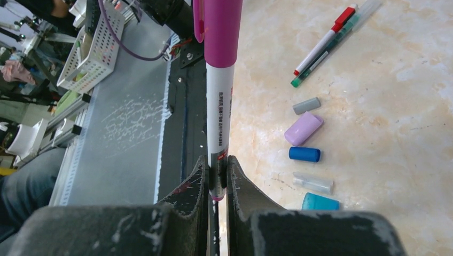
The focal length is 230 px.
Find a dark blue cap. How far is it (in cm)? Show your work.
Location: (304, 154)
Edges: (289, 152), (320, 156)
Size in pixels = sqrt((320 - 289)^2 + (156 - 152)^2) = 31 px
Real size: about 3.3 cm
Distance = focal length * real size / size in pixels = 230 * 3.3 / 31 = 24.5 cm
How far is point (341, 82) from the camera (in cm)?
27.3
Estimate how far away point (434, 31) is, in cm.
23.3
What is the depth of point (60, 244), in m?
0.031
